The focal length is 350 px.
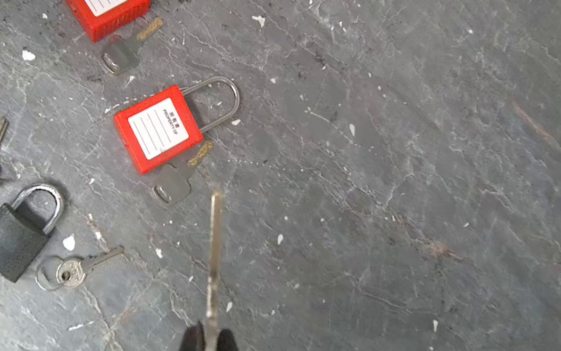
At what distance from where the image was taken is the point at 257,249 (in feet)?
0.85

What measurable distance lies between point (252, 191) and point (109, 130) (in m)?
0.11

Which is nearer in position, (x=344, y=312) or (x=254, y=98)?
(x=254, y=98)

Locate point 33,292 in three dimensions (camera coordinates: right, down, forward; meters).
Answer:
(-0.143, 0.064, 0.188)

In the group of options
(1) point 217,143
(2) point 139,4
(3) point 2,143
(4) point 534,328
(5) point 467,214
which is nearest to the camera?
(3) point 2,143

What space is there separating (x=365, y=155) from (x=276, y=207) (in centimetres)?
9.1

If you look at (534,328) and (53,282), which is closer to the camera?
(53,282)

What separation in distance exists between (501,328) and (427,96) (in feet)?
0.65

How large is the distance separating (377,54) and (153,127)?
0.21 meters

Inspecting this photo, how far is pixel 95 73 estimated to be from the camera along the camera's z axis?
21.1 centimetres

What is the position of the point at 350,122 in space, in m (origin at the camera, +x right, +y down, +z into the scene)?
(0.054, -0.042, 0.307)

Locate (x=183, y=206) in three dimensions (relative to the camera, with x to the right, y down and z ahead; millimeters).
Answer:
(-67, 19, 234)

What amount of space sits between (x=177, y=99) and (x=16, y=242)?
0.395 ft

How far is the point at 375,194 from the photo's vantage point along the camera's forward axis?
1.024 ft

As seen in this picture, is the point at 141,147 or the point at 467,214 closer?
the point at 141,147

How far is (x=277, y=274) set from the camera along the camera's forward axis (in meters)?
0.27

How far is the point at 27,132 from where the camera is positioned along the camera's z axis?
189 mm

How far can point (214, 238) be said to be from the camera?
0.772 ft

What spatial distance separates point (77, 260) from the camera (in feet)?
0.65

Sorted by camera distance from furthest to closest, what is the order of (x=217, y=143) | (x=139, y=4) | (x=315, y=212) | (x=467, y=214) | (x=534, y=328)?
(x=534, y=328)
(x=467, y=214)
(x=315, y=212)
(x=217, y=143)
(x=139, y=4)

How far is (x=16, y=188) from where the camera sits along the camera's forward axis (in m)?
0.18

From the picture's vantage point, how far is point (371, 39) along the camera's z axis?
1.067ft

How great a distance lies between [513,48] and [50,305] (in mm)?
472
